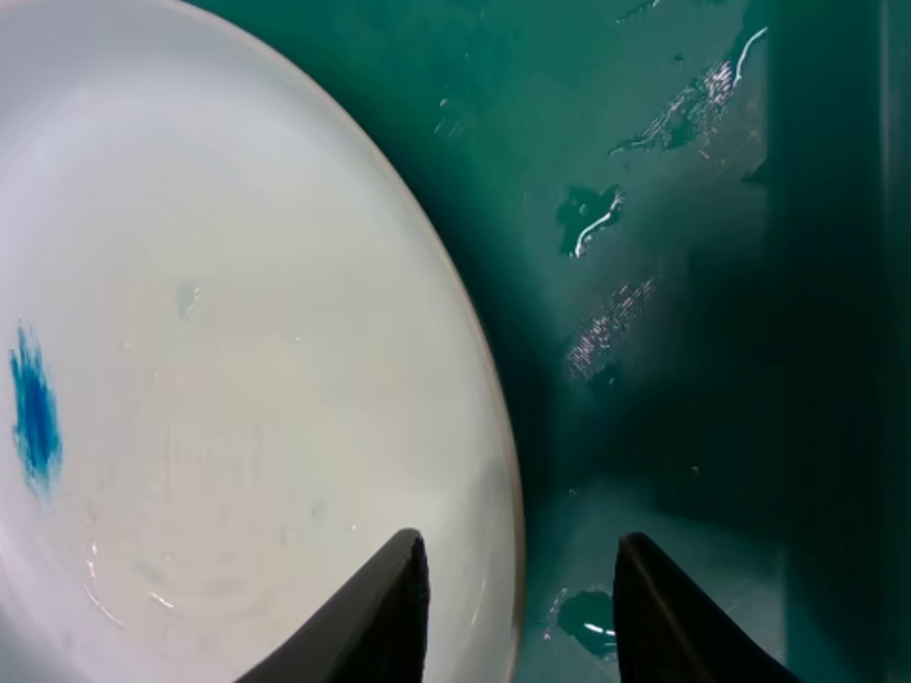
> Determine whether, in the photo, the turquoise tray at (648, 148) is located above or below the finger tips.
above
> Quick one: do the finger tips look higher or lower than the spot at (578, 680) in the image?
higher
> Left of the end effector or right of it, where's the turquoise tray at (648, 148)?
right
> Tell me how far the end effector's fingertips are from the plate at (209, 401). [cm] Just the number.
7.7
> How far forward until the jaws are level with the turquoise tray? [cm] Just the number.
3.5
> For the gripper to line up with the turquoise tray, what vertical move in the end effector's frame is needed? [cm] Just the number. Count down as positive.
-5.7
